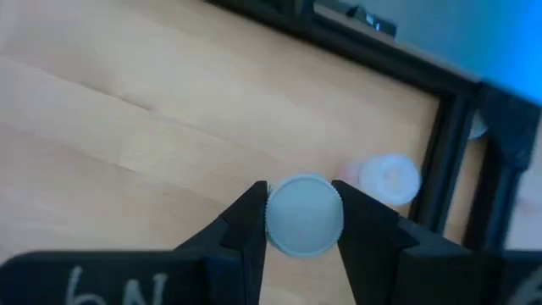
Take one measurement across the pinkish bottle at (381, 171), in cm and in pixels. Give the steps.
Real size ≈ 3.6 cm
Edges: (363, 161), (416, 192)
Apparent size = sqrt((416 - 363)^2 + (192 - 161)^2) = 61 px
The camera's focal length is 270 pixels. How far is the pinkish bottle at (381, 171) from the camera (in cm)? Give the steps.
Distance from the camera = focal length * real size / apparent size = 270 * 3.6 / 61 = 15.9 cm
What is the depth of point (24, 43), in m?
0.198
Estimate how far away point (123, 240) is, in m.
0.195
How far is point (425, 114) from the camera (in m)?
0.239
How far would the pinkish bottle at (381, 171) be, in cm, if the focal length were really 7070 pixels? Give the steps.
Distance from the camera = focal length * real size / apparent size = 7070 * 3.6 / 61 = 417.2 cm
